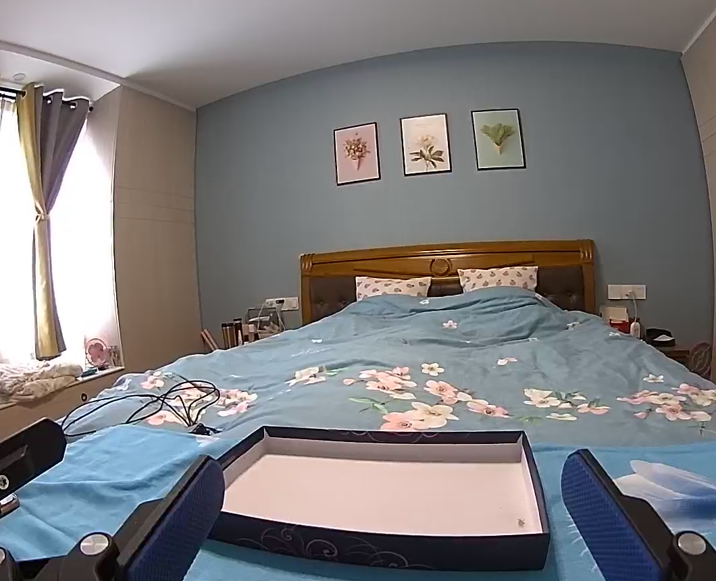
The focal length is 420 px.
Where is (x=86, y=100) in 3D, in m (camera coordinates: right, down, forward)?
(-1.951, -1.424, 2.278)

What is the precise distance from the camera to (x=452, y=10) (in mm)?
1978

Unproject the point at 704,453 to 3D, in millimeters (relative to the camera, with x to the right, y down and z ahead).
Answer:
(373, 163, 304)

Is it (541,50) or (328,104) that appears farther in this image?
(328,104)

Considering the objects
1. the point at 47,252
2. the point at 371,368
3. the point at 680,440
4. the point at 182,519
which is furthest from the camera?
the point at 47,252

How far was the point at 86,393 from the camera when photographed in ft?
6.575

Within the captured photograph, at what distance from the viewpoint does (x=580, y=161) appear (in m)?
2.163

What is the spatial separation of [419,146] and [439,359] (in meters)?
1.747

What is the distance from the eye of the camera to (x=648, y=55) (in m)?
1.934

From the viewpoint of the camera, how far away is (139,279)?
251.3 centimetres

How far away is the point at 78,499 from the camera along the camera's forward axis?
0.319 m

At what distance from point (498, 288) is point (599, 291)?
2.292ft

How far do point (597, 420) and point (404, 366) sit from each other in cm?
51.2

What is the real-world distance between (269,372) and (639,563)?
1.200 m

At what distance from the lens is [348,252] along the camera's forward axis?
261.1cm

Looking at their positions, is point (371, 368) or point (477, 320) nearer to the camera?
point (371, 368)

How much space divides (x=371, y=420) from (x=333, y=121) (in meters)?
2.434

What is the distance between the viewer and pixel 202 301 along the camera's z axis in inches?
121.66

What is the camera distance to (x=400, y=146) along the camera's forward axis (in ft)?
8.290

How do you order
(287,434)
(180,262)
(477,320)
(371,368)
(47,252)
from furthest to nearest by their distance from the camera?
(180,262)
(47,252)
(477,320)
(371,368)
(287,434)

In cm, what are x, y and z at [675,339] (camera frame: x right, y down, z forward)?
(194.7, 23.8, 199.6)

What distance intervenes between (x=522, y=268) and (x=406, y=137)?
43.34 inches

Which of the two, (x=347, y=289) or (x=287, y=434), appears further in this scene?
(x=347, y=289)
